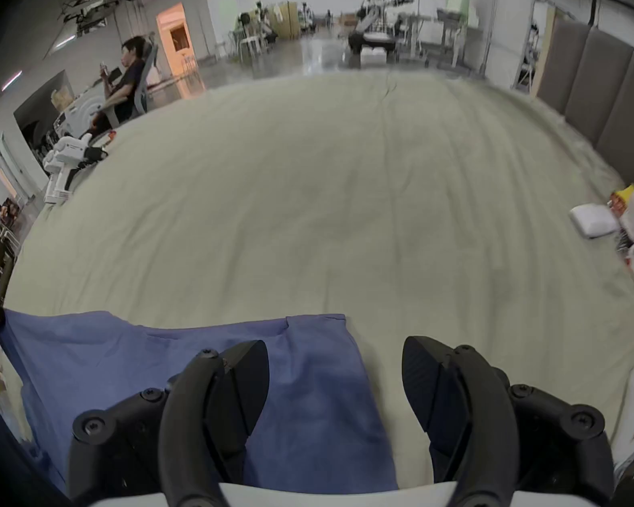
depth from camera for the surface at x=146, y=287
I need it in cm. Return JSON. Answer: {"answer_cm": 19.9}
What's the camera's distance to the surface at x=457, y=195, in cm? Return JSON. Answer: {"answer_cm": 20.6}
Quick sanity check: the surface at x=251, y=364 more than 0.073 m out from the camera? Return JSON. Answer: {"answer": true}
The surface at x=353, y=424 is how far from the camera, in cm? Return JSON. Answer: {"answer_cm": 11.9}
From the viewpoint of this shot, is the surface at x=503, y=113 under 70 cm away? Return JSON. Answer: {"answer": true}
